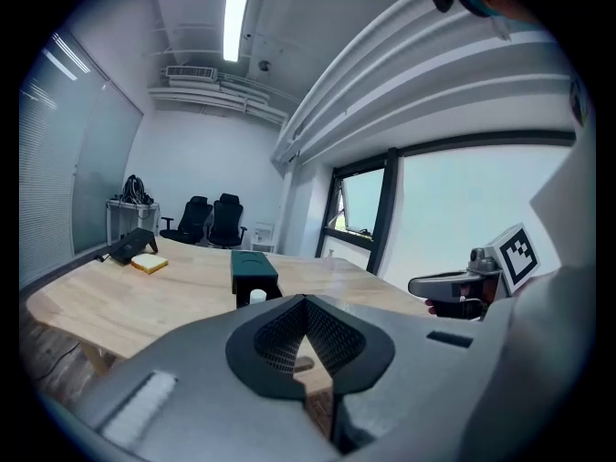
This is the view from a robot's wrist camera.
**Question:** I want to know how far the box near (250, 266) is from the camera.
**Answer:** Approximately 0.47 metres

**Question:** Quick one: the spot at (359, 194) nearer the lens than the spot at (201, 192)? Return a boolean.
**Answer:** True

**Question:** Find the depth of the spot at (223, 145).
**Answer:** Approximately 2.07 metres

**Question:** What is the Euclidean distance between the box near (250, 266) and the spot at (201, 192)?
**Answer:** Approximately 2.43 metres

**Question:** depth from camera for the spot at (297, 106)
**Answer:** Approximately 2.08 metres

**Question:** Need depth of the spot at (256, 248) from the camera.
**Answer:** Approximately 2.71 metres

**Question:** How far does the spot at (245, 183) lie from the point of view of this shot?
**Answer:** Approximately 2.39 metres

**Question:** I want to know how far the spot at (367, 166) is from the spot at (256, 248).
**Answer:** Approximately 2.41 metres

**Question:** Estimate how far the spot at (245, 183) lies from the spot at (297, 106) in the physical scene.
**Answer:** Approximately 1.80 metres

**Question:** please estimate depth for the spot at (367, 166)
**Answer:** Approximately 1.36 metres

